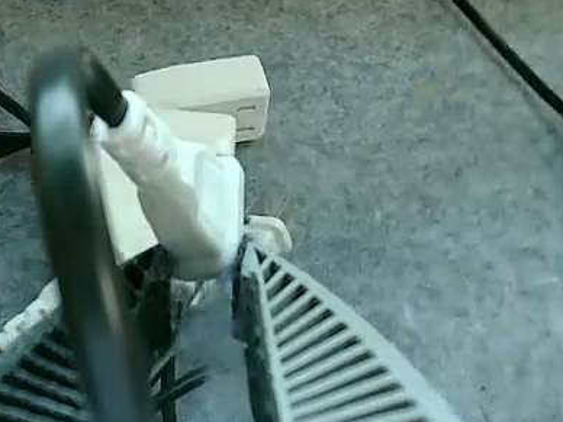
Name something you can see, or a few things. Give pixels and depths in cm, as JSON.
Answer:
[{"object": "white two-prong plug", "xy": [189, 181], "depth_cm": 11.8}, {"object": "grey table", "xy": [405, 102], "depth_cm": 27.8}]

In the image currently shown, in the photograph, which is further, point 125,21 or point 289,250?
point 125,21

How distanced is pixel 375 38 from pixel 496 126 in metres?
0.07

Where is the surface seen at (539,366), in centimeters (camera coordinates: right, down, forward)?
(7.8, 4.7, 21.4)

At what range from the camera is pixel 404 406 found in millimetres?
91

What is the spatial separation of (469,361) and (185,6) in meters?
0.19

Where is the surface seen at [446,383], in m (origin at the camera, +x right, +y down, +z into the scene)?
(0.048, 0.051, 0.205)

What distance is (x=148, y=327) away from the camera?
0.374 ft

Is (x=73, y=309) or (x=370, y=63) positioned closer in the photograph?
(x=73, y=309)

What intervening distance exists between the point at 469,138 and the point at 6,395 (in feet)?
0.73

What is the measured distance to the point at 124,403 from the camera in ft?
0.24

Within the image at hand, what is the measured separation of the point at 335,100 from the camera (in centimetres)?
27.3

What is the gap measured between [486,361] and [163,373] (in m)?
0.10

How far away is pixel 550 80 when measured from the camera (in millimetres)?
301

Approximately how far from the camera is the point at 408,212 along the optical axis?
9.56 inches

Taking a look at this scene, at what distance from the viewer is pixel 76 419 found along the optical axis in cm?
8.8

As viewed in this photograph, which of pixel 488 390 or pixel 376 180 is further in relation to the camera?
pixel 376 180

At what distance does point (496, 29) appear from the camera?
1.047 ft
